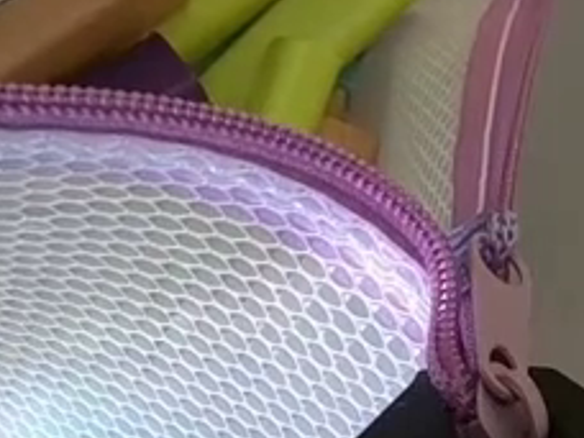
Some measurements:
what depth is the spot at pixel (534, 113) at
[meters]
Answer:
0.290 m
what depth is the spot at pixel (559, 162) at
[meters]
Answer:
0.287 m
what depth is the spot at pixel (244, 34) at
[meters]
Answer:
0.265 m
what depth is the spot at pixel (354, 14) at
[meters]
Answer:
0.259 m
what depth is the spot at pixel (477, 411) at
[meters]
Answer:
0.088 m
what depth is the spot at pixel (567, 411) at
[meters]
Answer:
0.086 m
